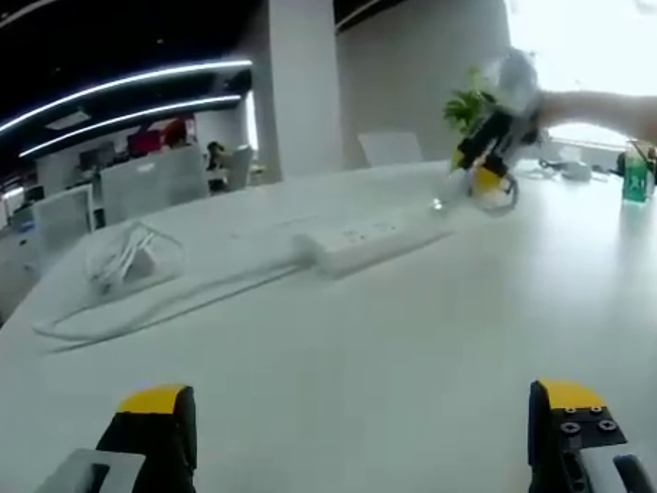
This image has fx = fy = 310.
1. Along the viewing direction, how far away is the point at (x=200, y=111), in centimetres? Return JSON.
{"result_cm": 371.2}
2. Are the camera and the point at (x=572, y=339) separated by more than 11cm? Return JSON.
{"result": true}
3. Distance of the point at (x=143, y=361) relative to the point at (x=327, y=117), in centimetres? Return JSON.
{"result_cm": 292.2}
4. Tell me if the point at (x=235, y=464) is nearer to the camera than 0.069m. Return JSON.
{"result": false}
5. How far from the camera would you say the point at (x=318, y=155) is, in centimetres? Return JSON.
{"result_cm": 284.0}
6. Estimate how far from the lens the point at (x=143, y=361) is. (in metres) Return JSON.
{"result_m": 0.169}
